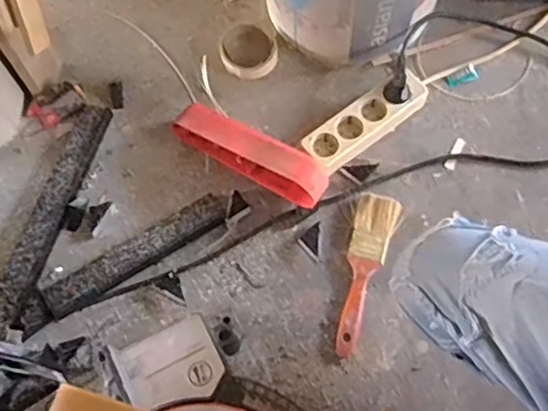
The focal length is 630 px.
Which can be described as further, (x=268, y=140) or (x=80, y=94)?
(x=80, y=94)

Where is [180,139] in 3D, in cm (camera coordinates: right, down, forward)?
(-13.5, -9.5, 90.7)

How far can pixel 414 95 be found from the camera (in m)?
0.872

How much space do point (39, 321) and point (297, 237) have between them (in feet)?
1.152

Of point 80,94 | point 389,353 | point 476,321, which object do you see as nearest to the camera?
point 476,321

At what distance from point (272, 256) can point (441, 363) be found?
25.2cm

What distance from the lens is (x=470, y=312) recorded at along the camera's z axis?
1.931 ft

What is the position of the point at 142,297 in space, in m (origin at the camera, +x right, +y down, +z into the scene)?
(-0.173, 0.121, 0.824)

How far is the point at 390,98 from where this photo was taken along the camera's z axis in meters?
0.865

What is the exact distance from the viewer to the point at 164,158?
908mm

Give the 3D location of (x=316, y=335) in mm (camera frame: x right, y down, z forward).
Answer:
(54, 165, 794)

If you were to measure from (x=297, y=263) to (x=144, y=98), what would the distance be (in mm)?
349

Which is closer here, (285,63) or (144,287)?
(144,287)

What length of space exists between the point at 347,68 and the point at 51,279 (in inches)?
20.54

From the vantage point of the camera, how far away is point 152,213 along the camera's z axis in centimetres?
86.9

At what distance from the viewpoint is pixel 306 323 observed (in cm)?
80.1

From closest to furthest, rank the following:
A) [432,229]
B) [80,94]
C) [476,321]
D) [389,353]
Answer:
[476,321], [432,229], [389,353], [80,94]

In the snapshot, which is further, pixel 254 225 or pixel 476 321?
pixel 254 225

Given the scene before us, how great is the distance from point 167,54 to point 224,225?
307 millimetres

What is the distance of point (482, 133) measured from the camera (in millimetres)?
895

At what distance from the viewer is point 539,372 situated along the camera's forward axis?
554 millimetres

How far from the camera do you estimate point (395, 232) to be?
85.3cm

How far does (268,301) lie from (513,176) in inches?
14.72
